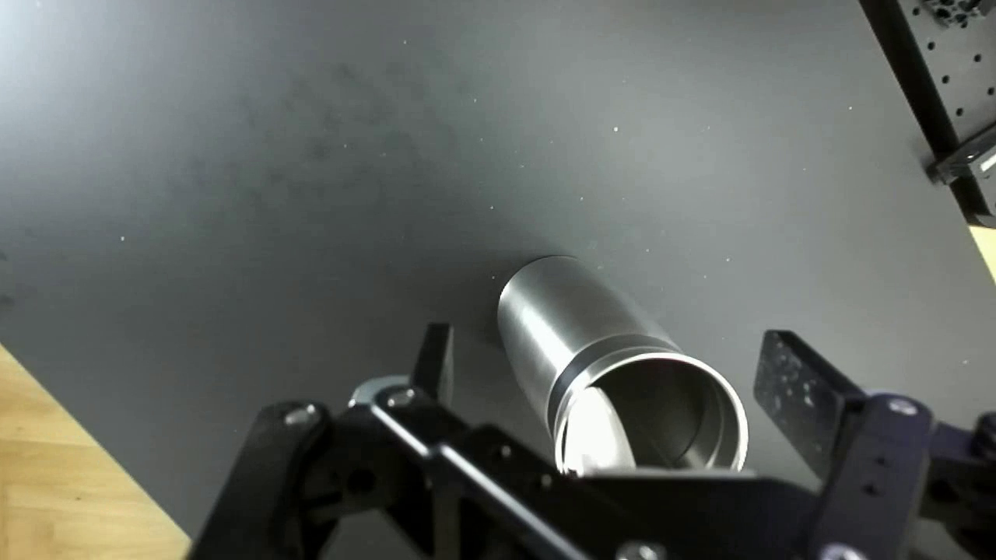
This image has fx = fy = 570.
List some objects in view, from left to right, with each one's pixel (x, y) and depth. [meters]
1. stainless steel cup: [526, 310]; 0.378 m
2. black perforated metal plate: [946, 72]; 0.457 m

